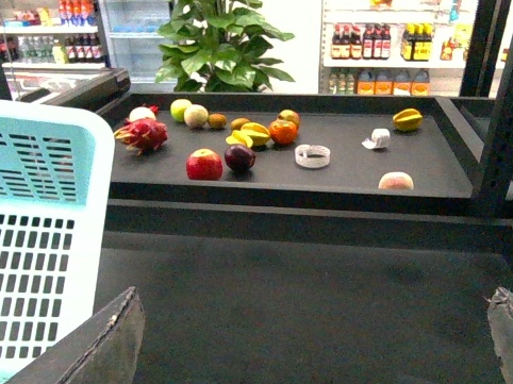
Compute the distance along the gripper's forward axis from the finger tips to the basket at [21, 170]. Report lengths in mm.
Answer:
Something like 319 millimeters.
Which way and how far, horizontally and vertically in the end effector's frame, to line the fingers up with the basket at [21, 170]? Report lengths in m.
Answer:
It's 0.270 meters left and 0.120 meters down in the gripper's frame.
